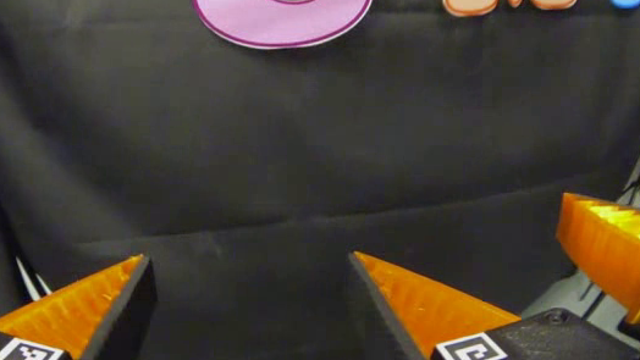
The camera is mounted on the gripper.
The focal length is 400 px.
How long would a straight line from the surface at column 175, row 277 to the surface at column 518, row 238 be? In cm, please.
Roughly 60.3 centimetres
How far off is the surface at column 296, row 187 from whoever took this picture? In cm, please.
Roughly 54.2 centimetres
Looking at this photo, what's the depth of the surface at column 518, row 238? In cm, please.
Roughly 68.2 centimetres
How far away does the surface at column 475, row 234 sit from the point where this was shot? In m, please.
Roughly 0.665 metres
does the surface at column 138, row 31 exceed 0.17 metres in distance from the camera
Yes
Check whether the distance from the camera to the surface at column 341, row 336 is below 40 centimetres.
No
